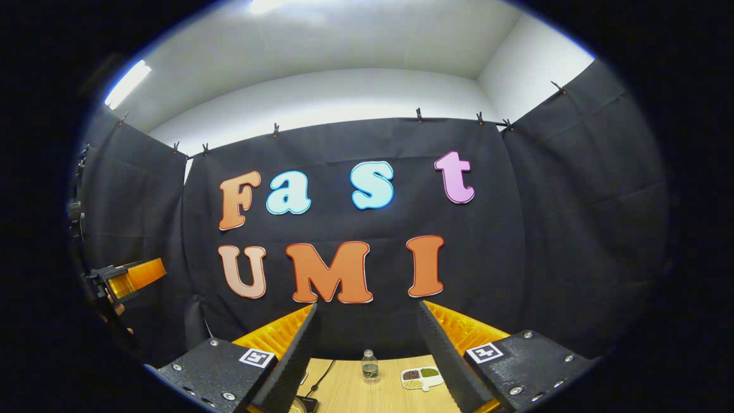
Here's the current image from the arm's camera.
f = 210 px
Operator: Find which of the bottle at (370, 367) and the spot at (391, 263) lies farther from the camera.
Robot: I'd go with the spot at (391, 263).
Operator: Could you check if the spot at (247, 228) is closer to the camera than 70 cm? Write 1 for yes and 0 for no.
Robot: 0
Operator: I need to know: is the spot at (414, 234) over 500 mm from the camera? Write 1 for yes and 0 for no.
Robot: 1
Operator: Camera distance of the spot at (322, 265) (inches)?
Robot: Close to 31.8 in.
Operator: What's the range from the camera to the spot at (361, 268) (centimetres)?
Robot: About 81.7 cm.
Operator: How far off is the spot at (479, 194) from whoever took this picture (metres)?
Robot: Close to 0.900 m.
